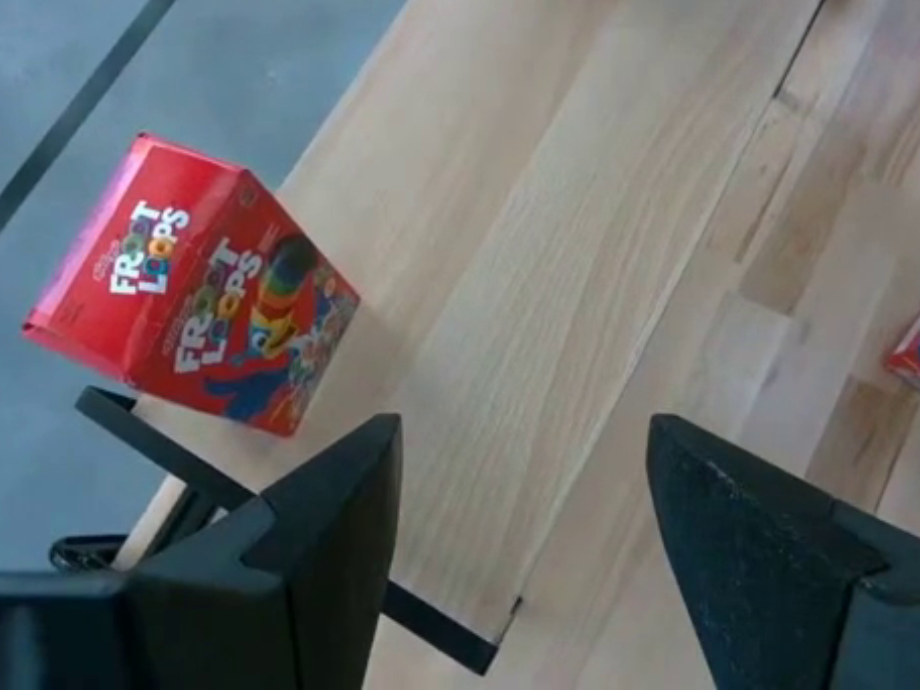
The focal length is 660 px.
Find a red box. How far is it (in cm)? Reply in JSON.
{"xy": [198, 317], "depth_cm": 20.1}
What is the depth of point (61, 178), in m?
1.62
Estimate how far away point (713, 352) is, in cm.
42.7
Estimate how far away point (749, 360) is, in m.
0.42
